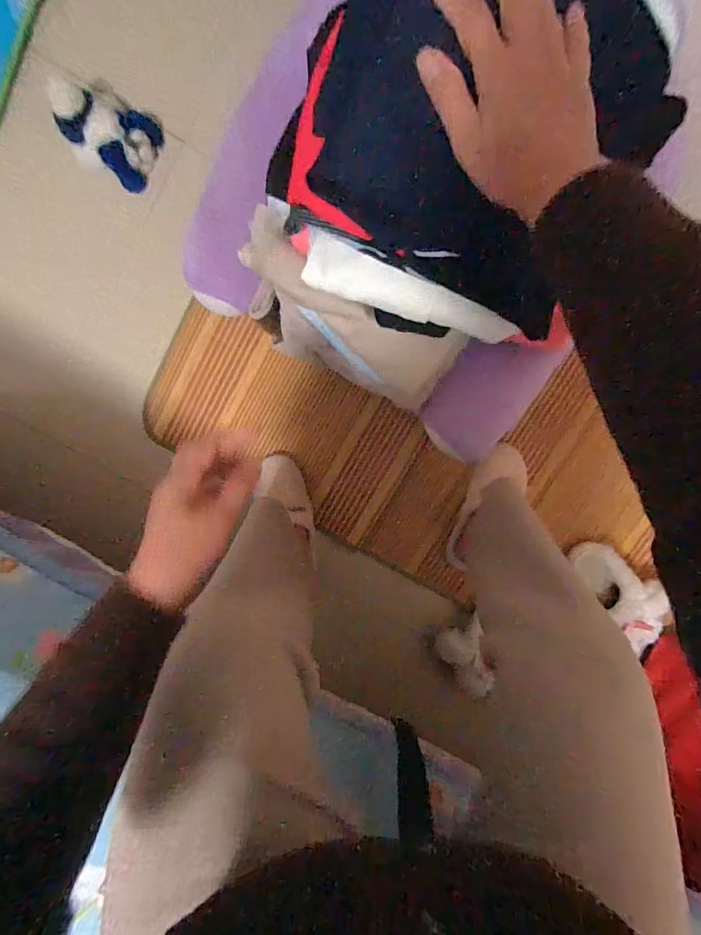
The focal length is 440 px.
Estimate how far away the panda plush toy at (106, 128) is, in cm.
73.0
